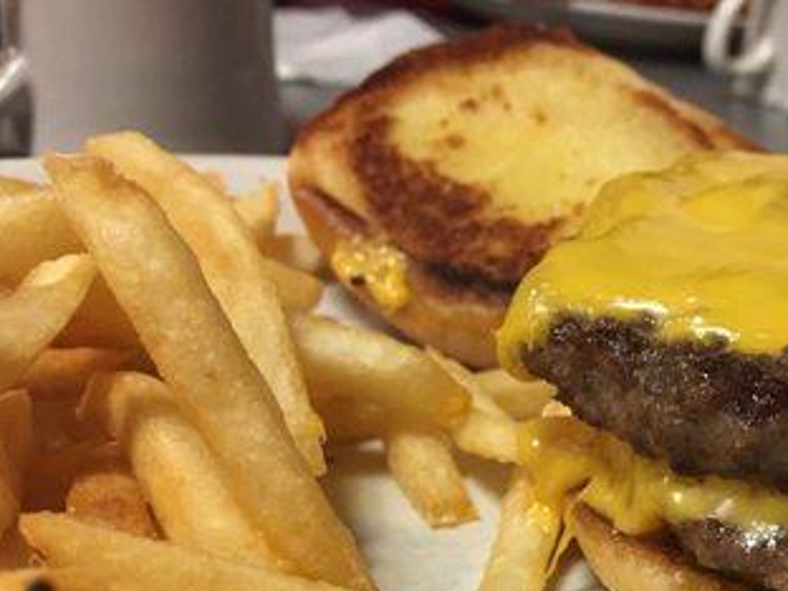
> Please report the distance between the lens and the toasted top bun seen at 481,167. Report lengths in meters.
0.461 m
